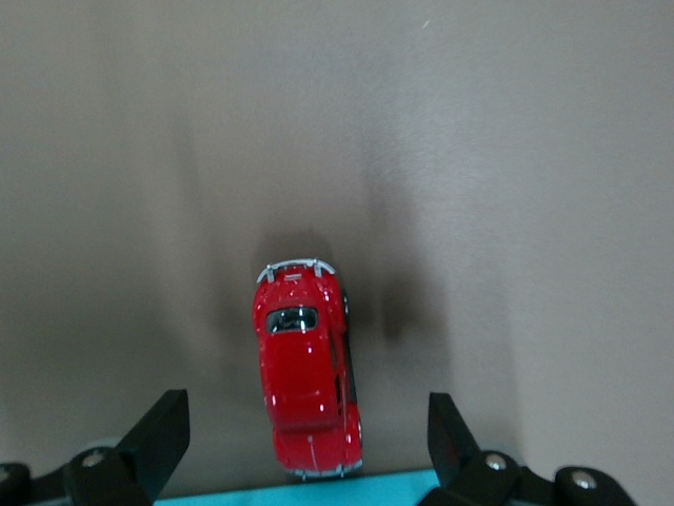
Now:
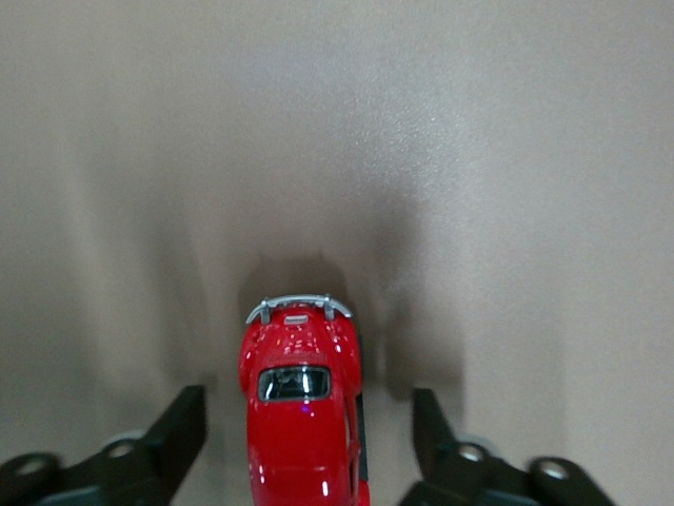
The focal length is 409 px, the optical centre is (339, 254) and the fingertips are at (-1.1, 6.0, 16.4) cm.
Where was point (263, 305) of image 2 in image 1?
[268, 268]
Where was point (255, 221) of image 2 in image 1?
[260, 205]
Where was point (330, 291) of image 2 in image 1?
[318, 255]
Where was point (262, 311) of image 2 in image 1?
[268, 272]
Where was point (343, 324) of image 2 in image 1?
[329, 279]
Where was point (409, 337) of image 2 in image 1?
[383, 292]
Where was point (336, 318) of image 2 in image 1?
[323, 275]
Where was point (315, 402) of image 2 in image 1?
[306, 331]
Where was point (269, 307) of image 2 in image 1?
[272, 269]
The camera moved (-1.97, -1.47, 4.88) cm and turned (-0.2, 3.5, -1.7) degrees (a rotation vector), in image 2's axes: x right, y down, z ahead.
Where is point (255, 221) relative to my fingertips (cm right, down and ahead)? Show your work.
Match in image 1: (260, 205)
Lens distortion: small
Without the rotation = (260, 205) rotated by (0.2, -3.5, 1.7) degrees = (235, 200)
Disparity in y = 200 - 221 = -21 px
Pixels from centre = 200 - 254 = -54 px
Depth = (focal length * move down - pixels from centre * move ahead) / disparity = (409 * (-1.47) - (-54) * 4.88) / (-21) = (-601.23 - (-263.52)) / (-21) = -337.71 / (-21) = 16.1 cm
Right of the camera = (x - centre x) * depth / focal length = (255 - 339) * 16.1 / 409 = -3.3 cm
Down from the camera = (y - centre y) * depth / focal length = (221 - 254) * 16.1 / 409 = -1.3 cm
Offset = (right, down, depth) - fingertips = (-3.3, -1.3, 16.1) - (-1.1, 6.0, 16.4) = (-2.2, -7.3, -0.3) cm
Between the fingers? no
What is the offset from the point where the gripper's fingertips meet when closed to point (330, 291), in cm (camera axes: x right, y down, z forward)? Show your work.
Match in image 1: (318, 255)
Lens distortion: small
Without the rotation = (318, 255) rotated by (0.2, -3.5, 1.7) degrees = (293, 253)
Disparity in y = 253 - 291 = -38 px
Pixels from centre = 253 - 254 = -1 px
Depth = (focal length * move down - pixels from centre * move ahead) / disparity = (409 * (-1.47) - (-1) * 4.88) / (-38) = (-601.23 - (-4.88)) / (-38) = -596.35 / (-38) = 15.7 cm
Right of the camera = (x - centre x) * depth / focal length = (330 - 339) * 15.7 / 409 = -0.3 cm
Down from the camera = (y - centre y) * depth / focal length = (291 - 254) * 15.7 / 409 = 1.4 cm
Offset = (right, down, depth) - fingertips = (-0.3, 1.4, 15.7) - (-1.1, 6.0, 16.4) = (0.8, -4.6, -0.7) cm
Between the fingers? no
